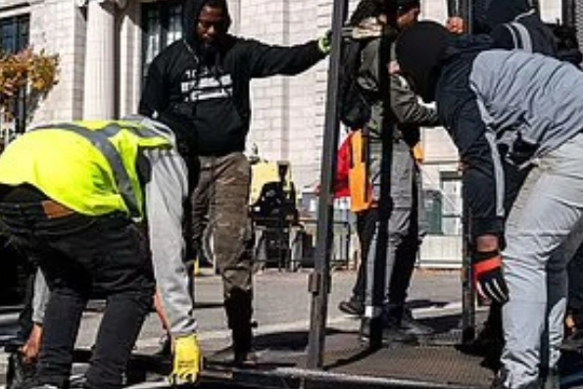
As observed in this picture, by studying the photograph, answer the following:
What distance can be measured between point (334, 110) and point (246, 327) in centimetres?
119

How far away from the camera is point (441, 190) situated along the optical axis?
2888cm

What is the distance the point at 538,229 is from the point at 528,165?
1.23ft

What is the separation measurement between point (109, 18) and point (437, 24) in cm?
3840

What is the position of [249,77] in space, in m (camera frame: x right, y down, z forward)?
(-0.22, -0.62, 5.91)

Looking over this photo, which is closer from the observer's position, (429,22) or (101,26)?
(429,22)

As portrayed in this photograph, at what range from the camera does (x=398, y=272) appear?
23.2 feet

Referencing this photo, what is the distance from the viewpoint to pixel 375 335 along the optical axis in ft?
22.1

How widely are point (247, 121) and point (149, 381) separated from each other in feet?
4.72

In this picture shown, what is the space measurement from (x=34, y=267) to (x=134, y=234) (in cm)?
120

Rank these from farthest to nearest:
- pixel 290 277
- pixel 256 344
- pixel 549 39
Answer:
1. pixel 290 277
2. pixel 256 344
3. pixel 549 39

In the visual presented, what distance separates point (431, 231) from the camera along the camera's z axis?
26748 mm

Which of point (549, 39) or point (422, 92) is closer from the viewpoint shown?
point (422, 92)

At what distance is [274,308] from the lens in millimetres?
12109

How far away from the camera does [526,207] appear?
15.5 feet

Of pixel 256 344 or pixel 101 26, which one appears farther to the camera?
pixel 101 26

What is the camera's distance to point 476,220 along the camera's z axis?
4.76 m

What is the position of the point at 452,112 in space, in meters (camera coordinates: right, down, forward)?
(0.68, -0.35, 4.74)

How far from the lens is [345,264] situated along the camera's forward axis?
2471cm

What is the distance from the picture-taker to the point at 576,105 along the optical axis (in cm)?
468

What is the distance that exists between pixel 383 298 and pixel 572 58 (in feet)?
6.10

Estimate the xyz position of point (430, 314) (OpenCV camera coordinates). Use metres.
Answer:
(1.31, 1.13, 10.67)

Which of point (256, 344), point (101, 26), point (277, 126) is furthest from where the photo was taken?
point (101, 26)
